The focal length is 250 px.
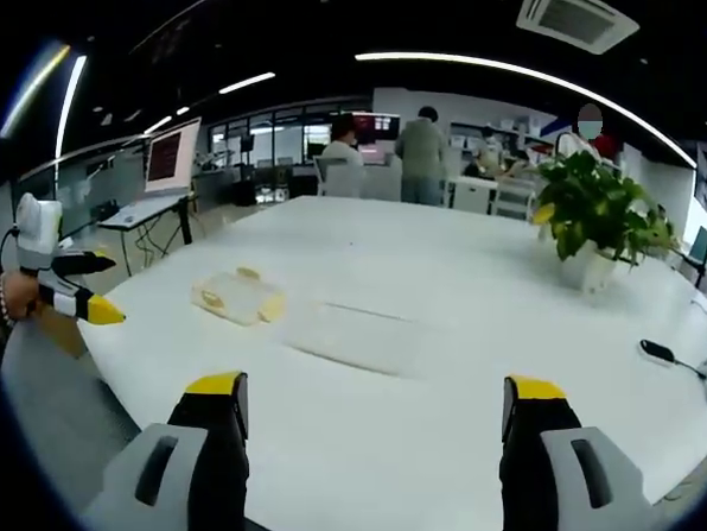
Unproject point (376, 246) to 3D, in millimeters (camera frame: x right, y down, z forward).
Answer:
(59, -49, 642)

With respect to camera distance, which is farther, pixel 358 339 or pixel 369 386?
pixel 358 339

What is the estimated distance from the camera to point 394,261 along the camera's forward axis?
55.4cm

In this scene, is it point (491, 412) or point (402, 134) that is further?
point (402, 134)

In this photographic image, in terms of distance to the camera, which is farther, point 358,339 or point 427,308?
point 427,308

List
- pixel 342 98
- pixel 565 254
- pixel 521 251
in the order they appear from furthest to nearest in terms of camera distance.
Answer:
1. pixel 342 98
2. pixel 521 251
3. pixel 565 254

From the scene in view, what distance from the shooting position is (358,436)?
0.659 feet

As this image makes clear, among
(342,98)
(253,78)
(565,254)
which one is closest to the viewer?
(565,254)

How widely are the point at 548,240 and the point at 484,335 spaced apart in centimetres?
68.7

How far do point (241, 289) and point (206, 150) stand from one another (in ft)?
22.01

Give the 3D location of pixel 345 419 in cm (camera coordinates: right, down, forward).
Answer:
(-1.0, 15.5, 21.9)

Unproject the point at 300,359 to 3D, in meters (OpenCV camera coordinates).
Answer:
(-0.068, 0.118, 0.297)

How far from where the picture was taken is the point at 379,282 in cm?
47.2

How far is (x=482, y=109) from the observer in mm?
4272

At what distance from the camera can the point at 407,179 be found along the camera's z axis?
2429 mm

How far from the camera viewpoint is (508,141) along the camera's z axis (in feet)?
14.28

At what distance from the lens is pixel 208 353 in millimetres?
291

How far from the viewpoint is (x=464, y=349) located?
0.30 meters

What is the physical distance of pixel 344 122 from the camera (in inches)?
79.37

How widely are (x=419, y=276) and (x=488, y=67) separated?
5.51 metres

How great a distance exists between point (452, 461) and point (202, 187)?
18.215 feet

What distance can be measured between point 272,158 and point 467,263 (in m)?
5.92

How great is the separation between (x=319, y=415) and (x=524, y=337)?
0.31 meters
